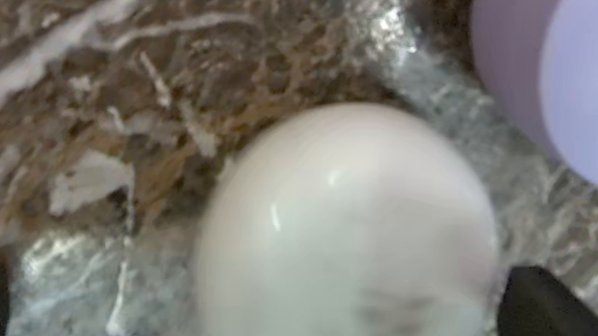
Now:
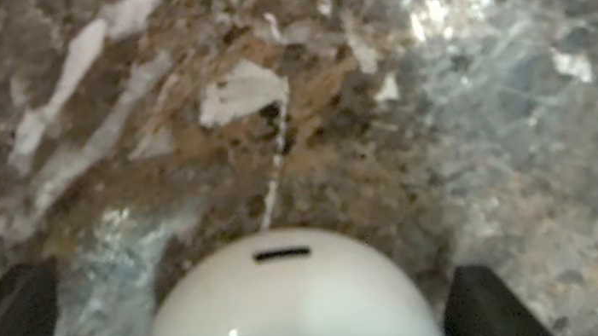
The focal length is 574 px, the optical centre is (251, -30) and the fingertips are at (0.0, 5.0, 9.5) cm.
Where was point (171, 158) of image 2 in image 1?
[24, 245]
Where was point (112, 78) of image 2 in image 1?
out of view
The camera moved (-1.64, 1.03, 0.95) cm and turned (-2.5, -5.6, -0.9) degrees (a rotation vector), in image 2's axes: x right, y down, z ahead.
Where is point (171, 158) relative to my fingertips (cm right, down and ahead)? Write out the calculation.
Same point in image 1: (24, 245)
Lens distortion: small
Without the rotation = (24, 245) rotated by (2.5, 5.6, 0.9) degrees = (86, 204)
Shift in x = 86 - 171 = -85 px
Pixels from centre = 86 - 251 = -165 px
Depth = (focal length * move right - pixels from centre * move ahead) / shift = (574 * (-1.64) - (-165) * 0.95) / (-85) = (-941.36 - (-156.75)) / (-85) = -784.61 / (-85) = 9.2 cm
Right of the camera ~ -1.3 cm
Down from the camera ~ 2.8 cm
From the fingertips = (right, down, depth) - fingertips = (-1.3, 2.8, 9.2) - (0.0, 5.0, 9.5) = (-1.3, -2.2, -0.3) cm
Between the fingers? no
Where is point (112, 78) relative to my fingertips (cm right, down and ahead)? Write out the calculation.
Same point in image 1: out of view, so can't triangulate
Depth ~ 8.8 cm
Right of the camera ~ -2.1 cm
Down from the camera ~ 1.5 cm
From the fingertips = (right, down, depth) - fingertips = (-2.1, 1.5, 8.8) - (0.0, 5.0, 9.5) = (-2.1, -3.5, -0.7) cm
Between the fingers? no
